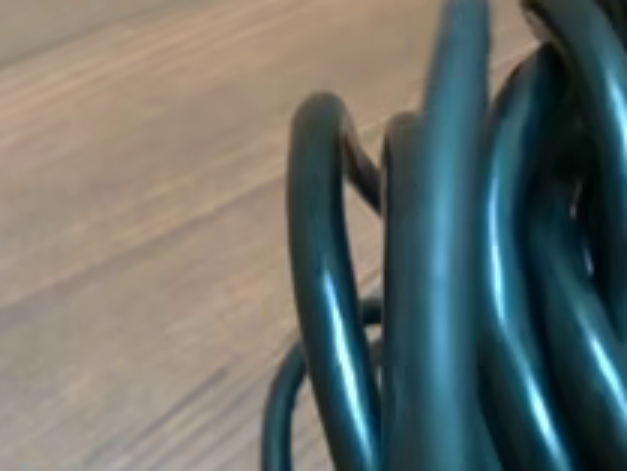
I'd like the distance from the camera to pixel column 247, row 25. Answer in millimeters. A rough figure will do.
It's roughly 661mm from the lens.
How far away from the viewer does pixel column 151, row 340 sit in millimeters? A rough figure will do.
476mm, roughly.
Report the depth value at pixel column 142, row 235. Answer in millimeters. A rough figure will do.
Roughly 524mm from the viewpoint.
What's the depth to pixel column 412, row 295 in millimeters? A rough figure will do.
I'd estimate 77mm.
